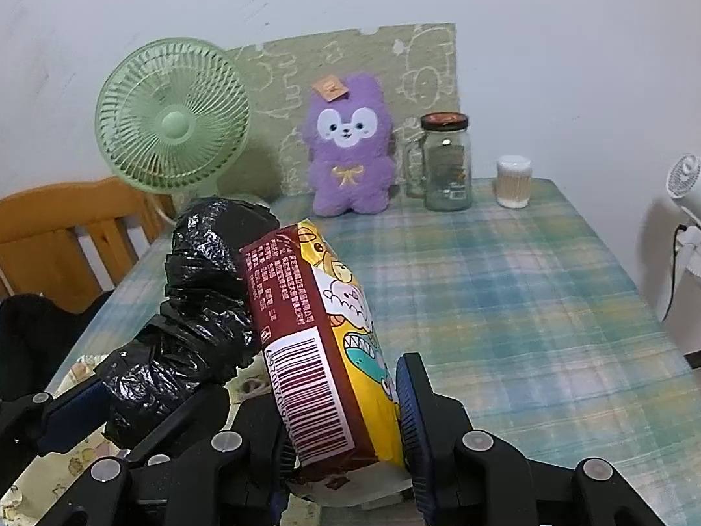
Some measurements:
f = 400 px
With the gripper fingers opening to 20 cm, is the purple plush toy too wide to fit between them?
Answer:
no
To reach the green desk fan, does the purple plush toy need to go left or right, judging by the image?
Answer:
left
